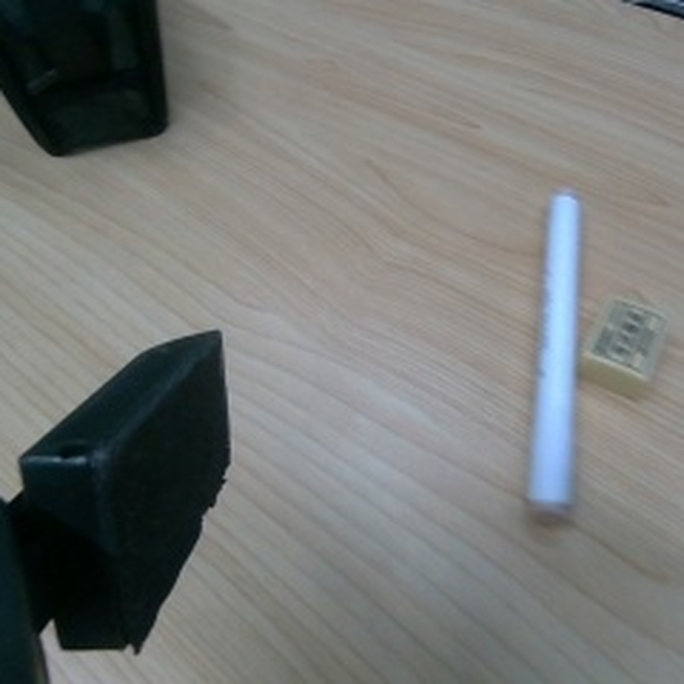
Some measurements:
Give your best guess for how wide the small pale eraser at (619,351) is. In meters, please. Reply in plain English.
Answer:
The width across the small pale eraser at (619,351) works out to 0.02 m.
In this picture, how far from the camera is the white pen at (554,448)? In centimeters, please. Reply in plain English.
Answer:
The depth of the white pen at (554,448) is 18 cm.
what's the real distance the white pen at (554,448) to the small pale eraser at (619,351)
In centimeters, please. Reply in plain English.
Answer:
The distance of the white pen at (554,448) from the small pale eraser at (619,351) is about 4 cm.
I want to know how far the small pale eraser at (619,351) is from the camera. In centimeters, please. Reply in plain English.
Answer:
Seen from the camera, the small pale eraser at (619,351) lies at a depth of 20 cm.
